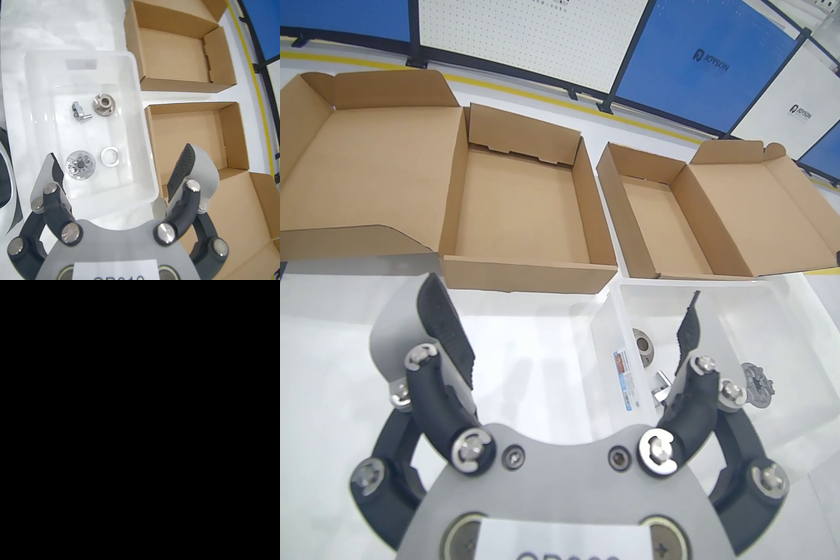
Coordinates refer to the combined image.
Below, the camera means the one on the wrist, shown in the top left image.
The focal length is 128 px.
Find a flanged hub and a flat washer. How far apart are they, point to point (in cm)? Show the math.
Flanged hub: at (103, 105), depth ≈ 30.1 cm
Flat washer: at (110, 156), depth ≈ 31.8 cm
Offset in the image plane ≈ 12.5 cm
Depth offset = 31.8 - 30.1 = 1.7 cm
Distance = sqrt(offset in the image plane^2 + depth offset^2) = sqrt(12.5^2 + 1.7^2) = 12.6 cm
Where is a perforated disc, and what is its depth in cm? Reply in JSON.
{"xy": [81, 165], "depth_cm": 24.9}
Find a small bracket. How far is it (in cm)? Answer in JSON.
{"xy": [79, 112], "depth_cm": 28.7}
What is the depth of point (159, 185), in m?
0.269
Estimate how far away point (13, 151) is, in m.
0.259
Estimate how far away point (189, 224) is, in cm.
6.4
